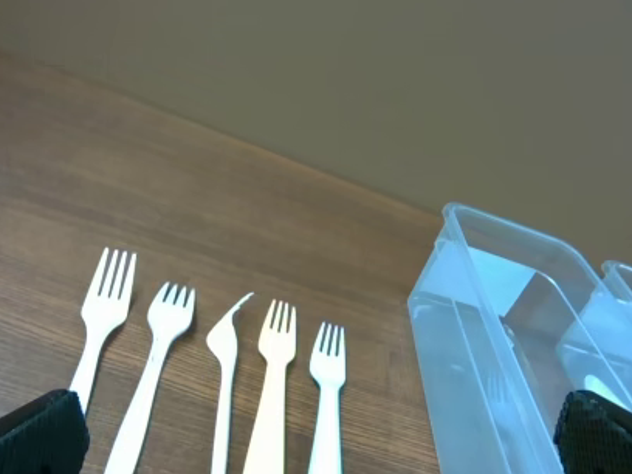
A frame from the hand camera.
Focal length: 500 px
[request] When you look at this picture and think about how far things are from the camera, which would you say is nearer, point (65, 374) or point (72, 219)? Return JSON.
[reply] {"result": "point (65, 374)"}
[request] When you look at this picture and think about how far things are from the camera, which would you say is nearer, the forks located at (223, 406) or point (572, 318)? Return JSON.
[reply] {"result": "forks located at (223, 406)"}
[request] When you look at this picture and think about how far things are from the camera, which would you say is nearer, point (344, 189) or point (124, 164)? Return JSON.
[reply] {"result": "point (124, 164)"}
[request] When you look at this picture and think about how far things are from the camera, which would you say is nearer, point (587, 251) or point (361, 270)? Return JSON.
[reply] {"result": "point (361, 270)"}
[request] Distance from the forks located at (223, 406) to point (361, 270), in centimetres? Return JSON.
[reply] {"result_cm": 21.5}
